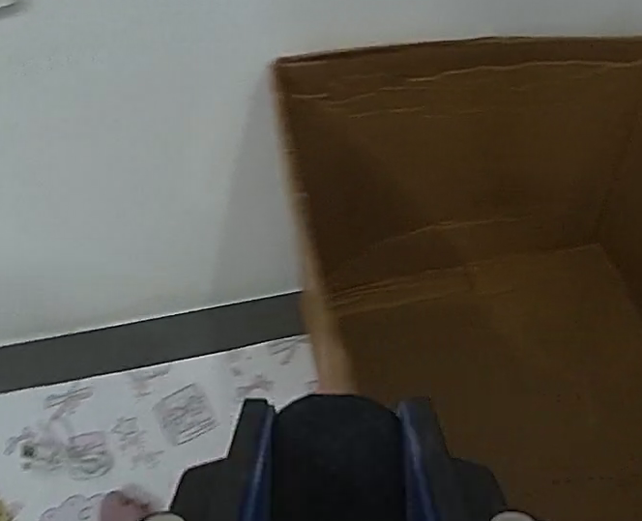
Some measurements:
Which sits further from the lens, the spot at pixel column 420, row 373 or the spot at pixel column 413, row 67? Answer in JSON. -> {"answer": "spot at pixel column 420, row 373"}
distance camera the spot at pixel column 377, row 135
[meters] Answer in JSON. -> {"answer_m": 0.36}
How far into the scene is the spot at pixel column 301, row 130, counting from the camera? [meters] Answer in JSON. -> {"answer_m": 0.35}
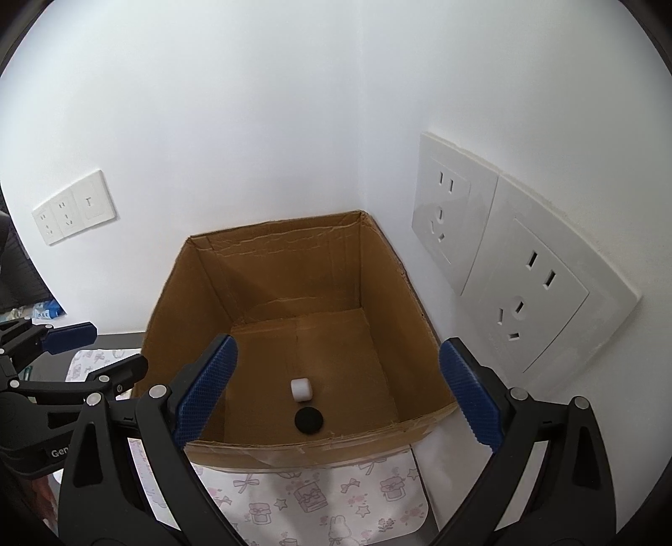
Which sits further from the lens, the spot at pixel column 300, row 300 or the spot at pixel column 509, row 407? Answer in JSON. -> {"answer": "spot at pixel column 300, row 300"}
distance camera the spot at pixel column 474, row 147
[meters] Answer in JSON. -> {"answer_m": 0.12}
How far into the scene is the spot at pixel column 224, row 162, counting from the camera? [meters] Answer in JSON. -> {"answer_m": 0.30}
